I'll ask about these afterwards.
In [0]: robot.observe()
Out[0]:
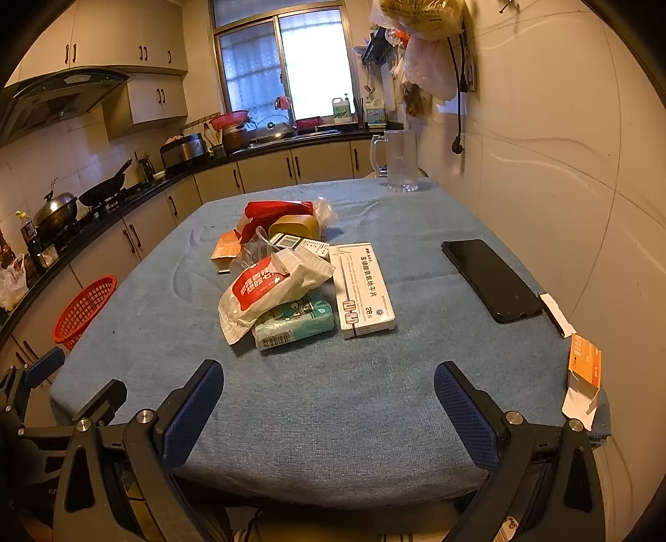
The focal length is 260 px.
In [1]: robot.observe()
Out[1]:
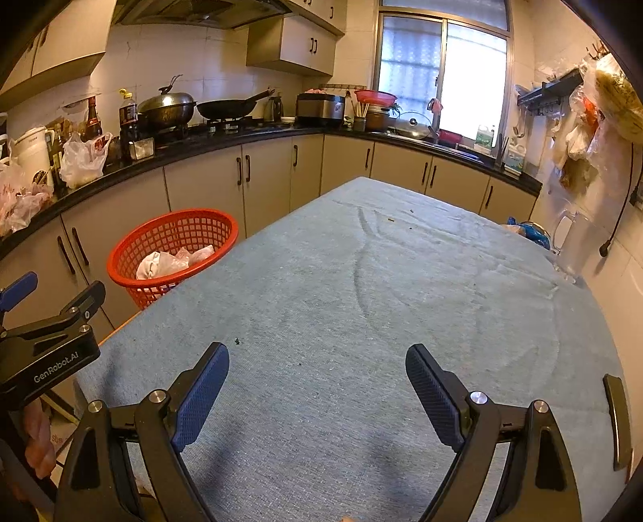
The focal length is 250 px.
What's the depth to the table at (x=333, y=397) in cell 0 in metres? It's roughly 0.20 m from the lens.
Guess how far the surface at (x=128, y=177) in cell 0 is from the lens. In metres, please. Depth: 1.36 m.
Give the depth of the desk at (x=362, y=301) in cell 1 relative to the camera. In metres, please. It's 0.24 m away.
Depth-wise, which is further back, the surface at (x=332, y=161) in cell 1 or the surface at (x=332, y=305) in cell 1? The surface at (x=332, y=161) in cell 1.
